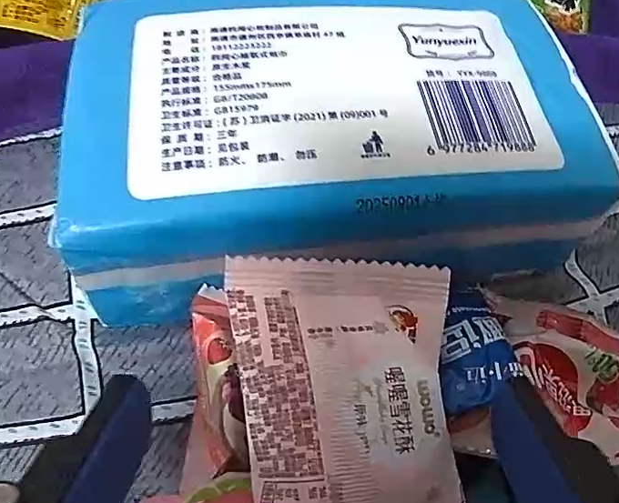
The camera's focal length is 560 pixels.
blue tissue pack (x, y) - x=331, y=135
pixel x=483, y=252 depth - 15.8 cm
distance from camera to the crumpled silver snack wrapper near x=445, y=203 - crumpled silver snack wrapper not visible
